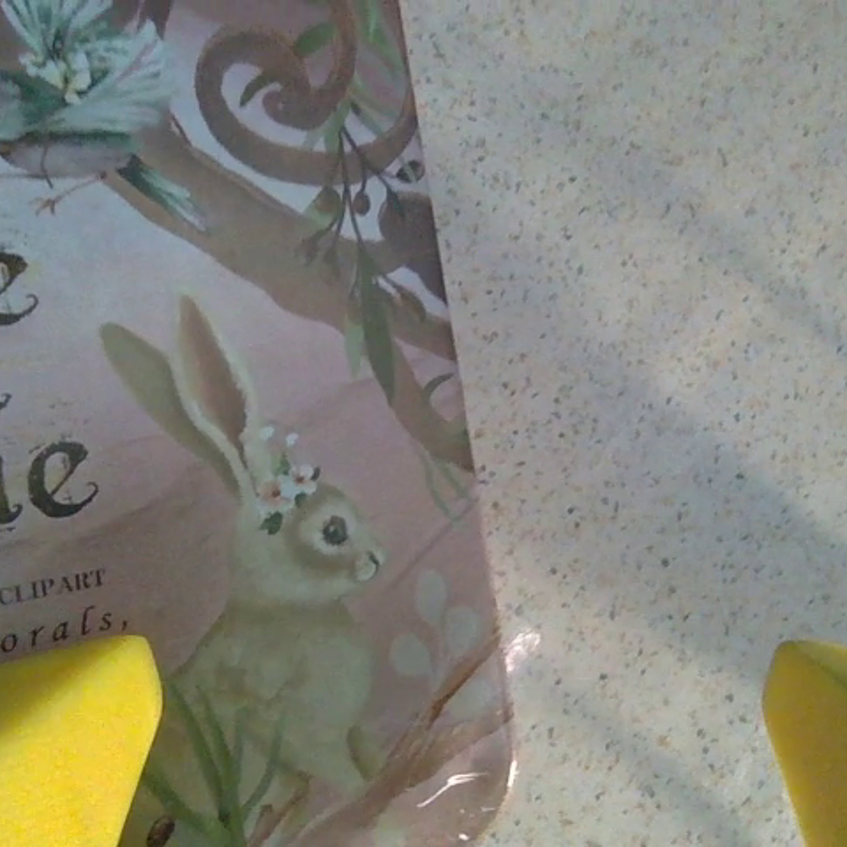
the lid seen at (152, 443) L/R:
Left
